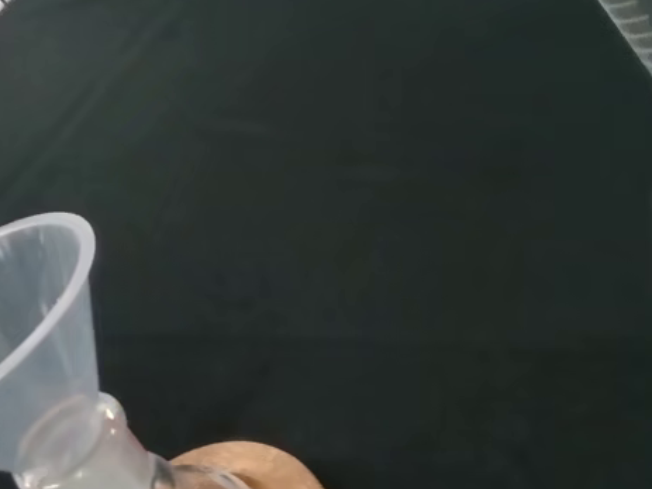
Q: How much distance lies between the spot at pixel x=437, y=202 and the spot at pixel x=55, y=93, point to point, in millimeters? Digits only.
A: 343
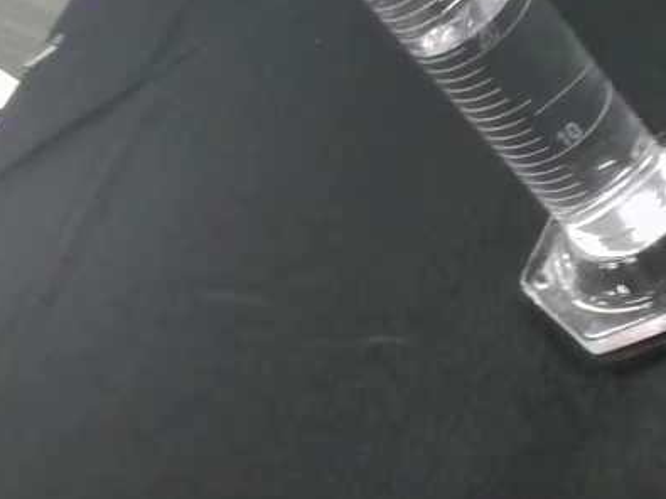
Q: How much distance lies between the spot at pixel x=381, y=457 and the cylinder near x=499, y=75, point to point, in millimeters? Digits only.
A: 103
